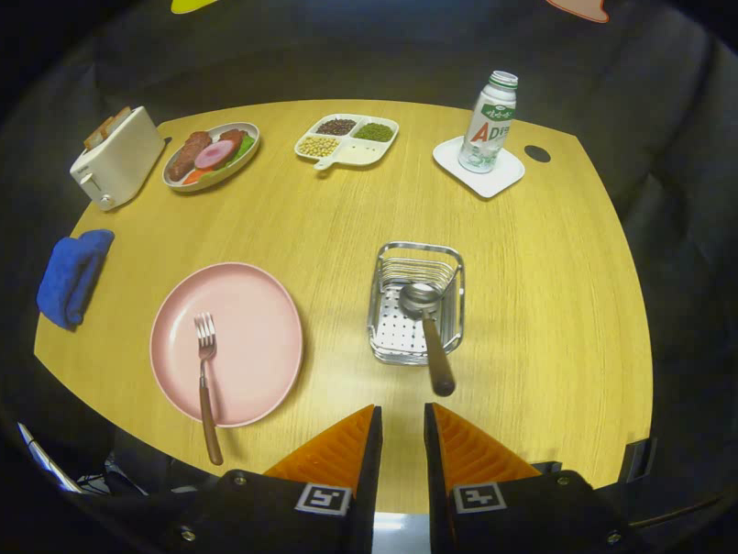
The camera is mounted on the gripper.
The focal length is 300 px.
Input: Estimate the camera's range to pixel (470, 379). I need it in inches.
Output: About 11.6 in.
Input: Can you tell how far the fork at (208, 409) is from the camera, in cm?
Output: 24.8 cm from the camera.
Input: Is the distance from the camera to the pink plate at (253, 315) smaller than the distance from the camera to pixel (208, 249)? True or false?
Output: true
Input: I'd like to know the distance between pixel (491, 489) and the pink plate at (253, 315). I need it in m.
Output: It comes to 0.322 m.
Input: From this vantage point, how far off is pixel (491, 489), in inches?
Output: 2.3 in, roughly.
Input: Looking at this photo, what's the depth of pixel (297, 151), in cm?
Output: Close to 47.9 cm.
